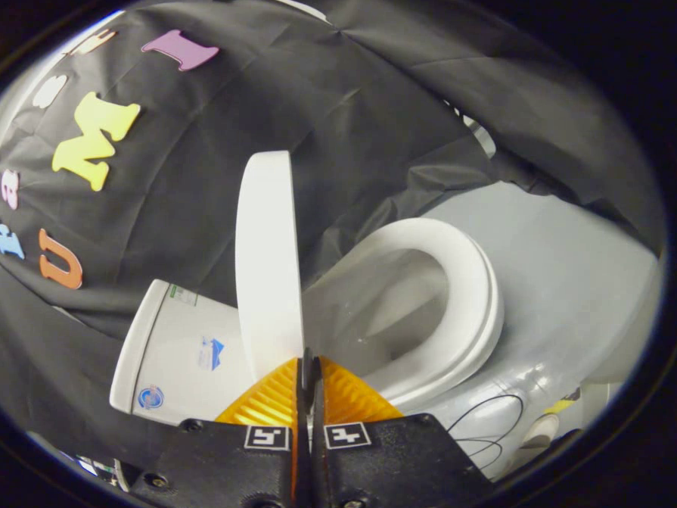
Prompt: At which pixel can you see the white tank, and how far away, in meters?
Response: x=178, y=356, 0.35 meters

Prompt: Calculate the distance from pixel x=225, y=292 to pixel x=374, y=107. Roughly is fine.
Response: Roughly 1.08 meters

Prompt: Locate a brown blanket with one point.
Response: Not in frame

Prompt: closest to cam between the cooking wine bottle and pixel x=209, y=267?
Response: Not in this picture

